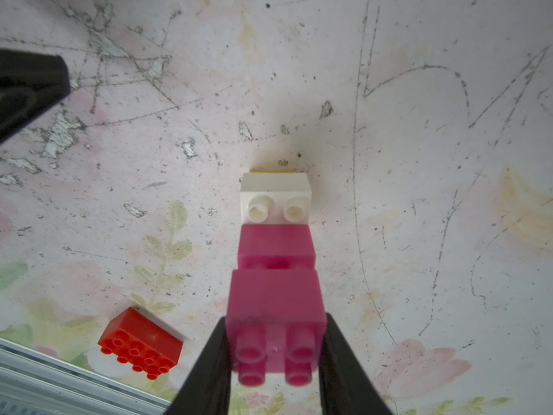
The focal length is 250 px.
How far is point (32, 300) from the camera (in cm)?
21.6
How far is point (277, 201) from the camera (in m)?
0.110
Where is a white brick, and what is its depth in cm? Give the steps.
Position in the image: (277, 198)
Opposite edges: (240, 196), (311, 197)
Size in the image = √((311 − 240)² + (197 − 196)²) = 71 px
Physical size ≈ 3.2 cm
Depth = focal length × physical size / size in the image = 250 × 3.2 / 71 = 11.3 cm
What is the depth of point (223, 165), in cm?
16.4
